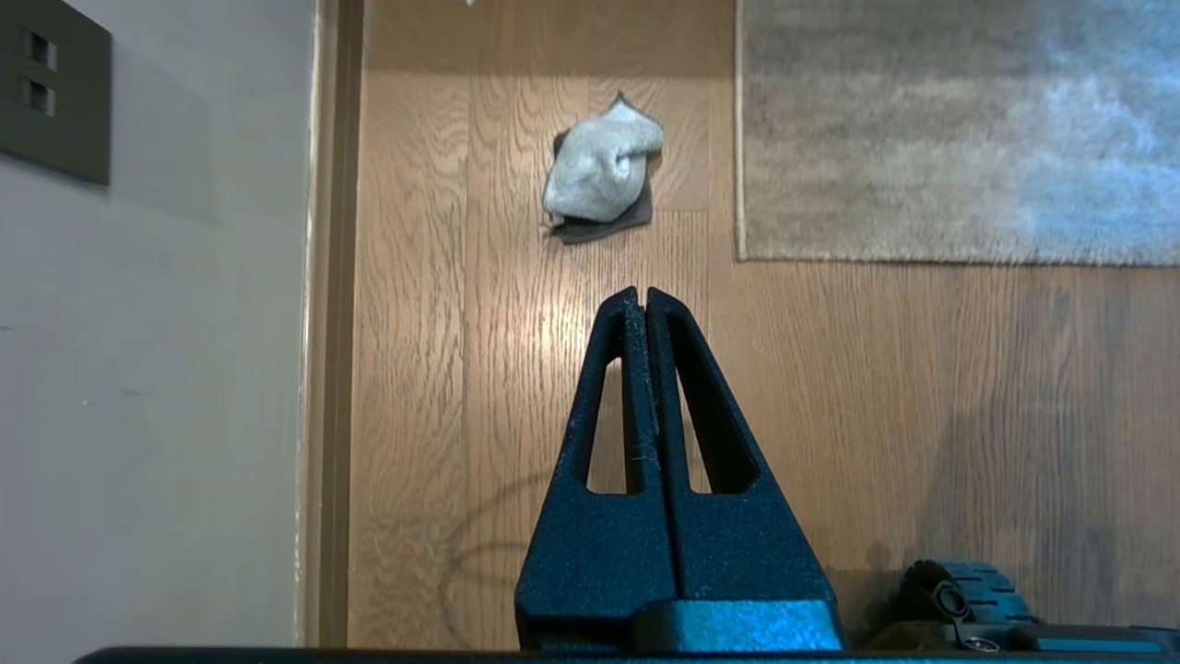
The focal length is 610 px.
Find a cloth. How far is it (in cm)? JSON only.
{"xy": [601, 170], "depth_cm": 52.9}
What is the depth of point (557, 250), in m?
0.63
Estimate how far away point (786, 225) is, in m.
0.62
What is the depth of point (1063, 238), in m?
0.61
